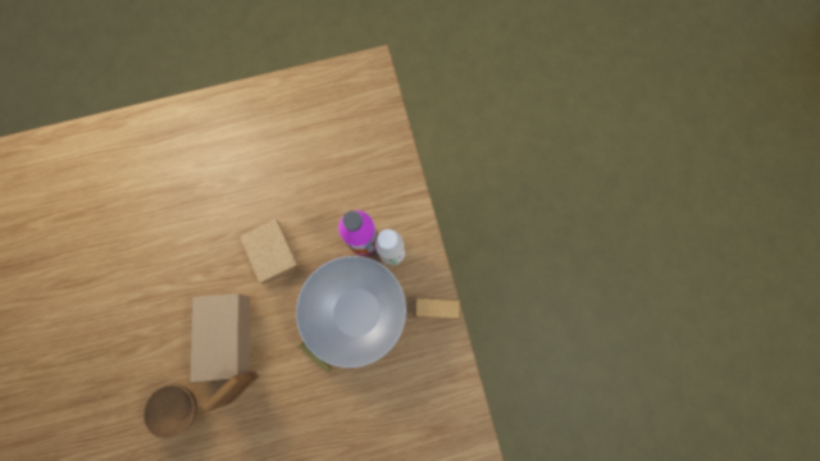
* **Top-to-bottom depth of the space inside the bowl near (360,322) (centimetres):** 7 cm
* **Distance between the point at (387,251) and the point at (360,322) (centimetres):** 16 cm
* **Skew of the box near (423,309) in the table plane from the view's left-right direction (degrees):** 3 degrees
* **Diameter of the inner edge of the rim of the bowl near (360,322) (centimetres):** 18 cm
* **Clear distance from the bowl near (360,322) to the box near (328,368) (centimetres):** 2 cm
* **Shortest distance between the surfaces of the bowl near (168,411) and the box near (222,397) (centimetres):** 4 cm
